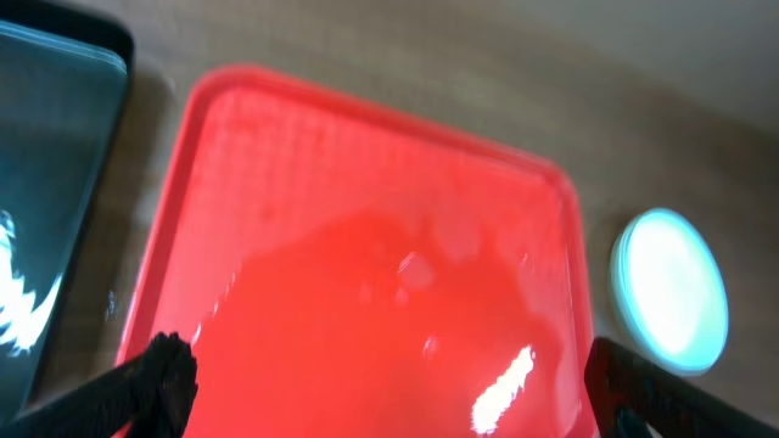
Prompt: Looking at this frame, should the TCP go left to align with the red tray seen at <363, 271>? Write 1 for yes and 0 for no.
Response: 1

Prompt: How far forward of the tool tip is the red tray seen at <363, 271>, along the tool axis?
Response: I'd say 20.8 cm.

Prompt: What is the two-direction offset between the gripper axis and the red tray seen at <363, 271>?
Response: Shift 2.3 cm left and 11.3 cm down.

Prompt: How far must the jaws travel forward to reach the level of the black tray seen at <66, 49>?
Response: About 23.5 cm along the axis.

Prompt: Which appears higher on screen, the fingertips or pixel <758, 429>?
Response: In the picture, the fingertips appear higher than pixel <758, 429>.

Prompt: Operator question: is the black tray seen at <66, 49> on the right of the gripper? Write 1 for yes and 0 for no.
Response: 0

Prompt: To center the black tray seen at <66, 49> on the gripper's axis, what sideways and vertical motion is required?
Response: It's 23.3 cm left and 5.9 cm up.

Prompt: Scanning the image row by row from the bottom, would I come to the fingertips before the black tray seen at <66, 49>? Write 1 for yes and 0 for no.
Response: 1.

